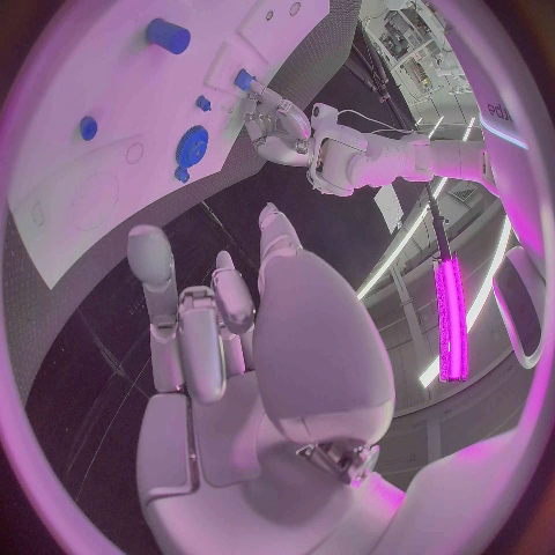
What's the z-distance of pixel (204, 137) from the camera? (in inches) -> Maybe 7.6 inches.
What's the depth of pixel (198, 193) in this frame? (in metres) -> Roughly 0.350 metres.
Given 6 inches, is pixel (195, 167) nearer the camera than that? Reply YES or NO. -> NO
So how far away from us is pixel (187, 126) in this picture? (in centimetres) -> It's 16.2 centimetres away.
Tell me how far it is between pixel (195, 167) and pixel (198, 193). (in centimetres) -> Roughly 10.3 centimetres.
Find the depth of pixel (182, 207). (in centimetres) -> I'd estimate 31.8 centimetres.
